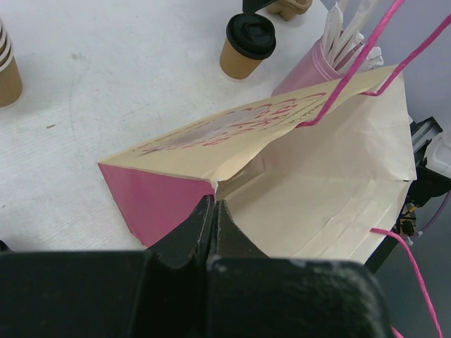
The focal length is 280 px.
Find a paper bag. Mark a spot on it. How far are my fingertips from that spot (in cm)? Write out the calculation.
Where the fingertips would meet: pixel (214, 204), depth ≈ 14.9 cm
Paper bag: pixel (362, 158), depth ≈ 27.5 cm
Ahead = object depth − fingertip depth = 27.5 − 14.9 = 12.6 cm
Right of the fingertips ≈ 14.3 cm
Down from the fingertips ≈ -3.1 cm
Distance = √(ahead² + right² + down²) = √(12.6² + 14.3² + (-3.1)²) = 19.3 cm
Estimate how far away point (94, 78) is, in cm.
44.2
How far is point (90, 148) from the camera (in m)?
0.407
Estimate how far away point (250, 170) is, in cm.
41.5
